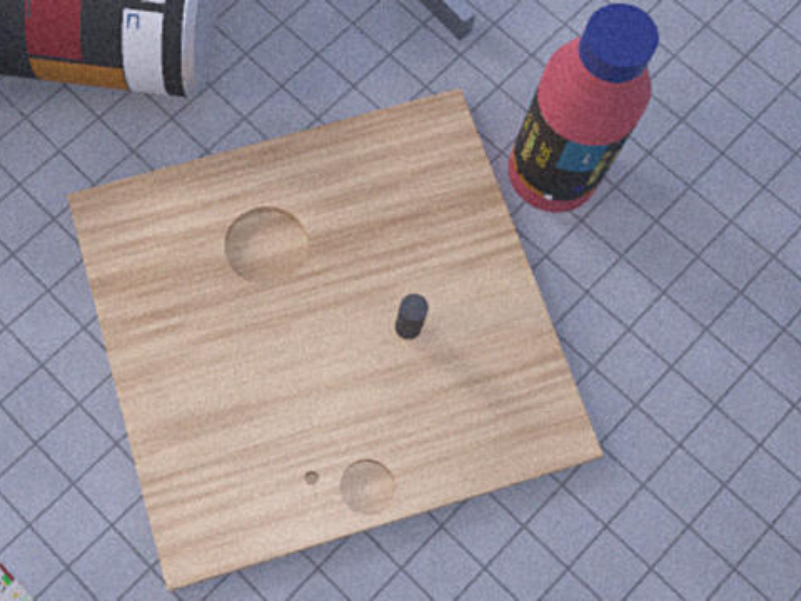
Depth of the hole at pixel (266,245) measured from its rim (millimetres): 7 millimeters
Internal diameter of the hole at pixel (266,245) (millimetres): 42 millimeters
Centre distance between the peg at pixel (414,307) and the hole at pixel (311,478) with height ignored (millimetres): 88 millimeters
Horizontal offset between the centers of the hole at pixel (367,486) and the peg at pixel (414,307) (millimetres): 81 millimeters
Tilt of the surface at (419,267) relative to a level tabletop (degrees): 0°
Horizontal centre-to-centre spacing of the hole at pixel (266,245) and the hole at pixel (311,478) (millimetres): 119 millimeters
